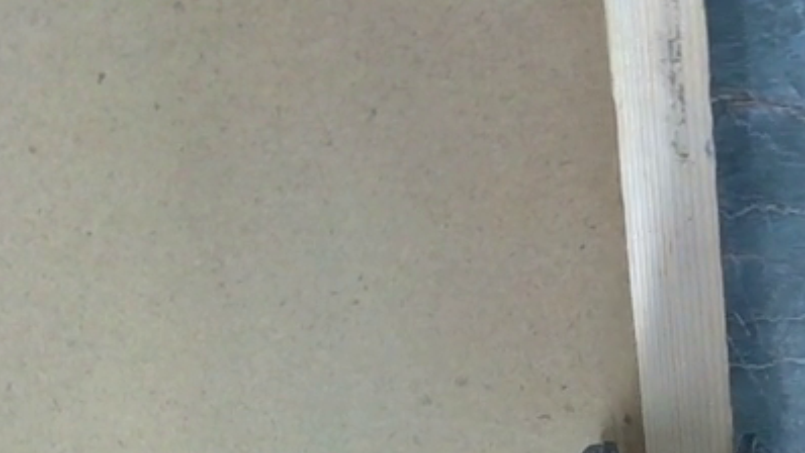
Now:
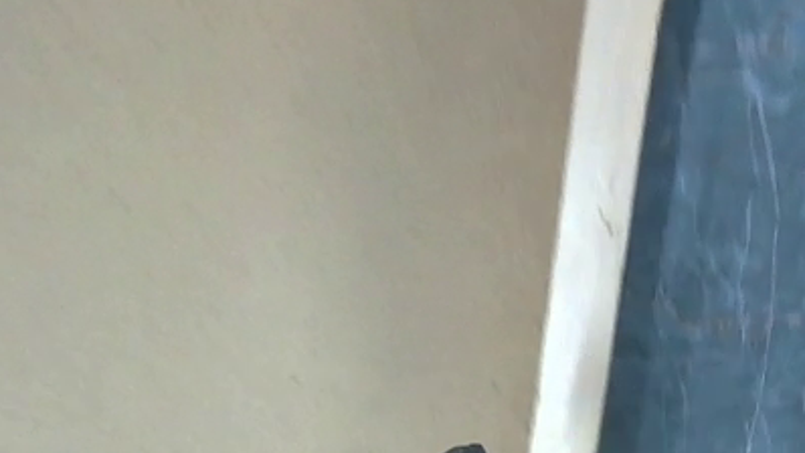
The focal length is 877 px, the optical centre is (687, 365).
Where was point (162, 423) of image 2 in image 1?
out of view
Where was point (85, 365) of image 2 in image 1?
out of view
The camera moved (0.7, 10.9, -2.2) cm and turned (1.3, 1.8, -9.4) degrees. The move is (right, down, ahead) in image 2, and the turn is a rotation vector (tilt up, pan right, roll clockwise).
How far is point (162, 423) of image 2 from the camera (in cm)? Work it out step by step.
In image 1: out of view, so can't triangulate
Depth ≈ 19.8 cm
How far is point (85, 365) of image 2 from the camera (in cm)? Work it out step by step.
In image 1: out of view, so can't triangulate
Depth ≈ 19.7 cm
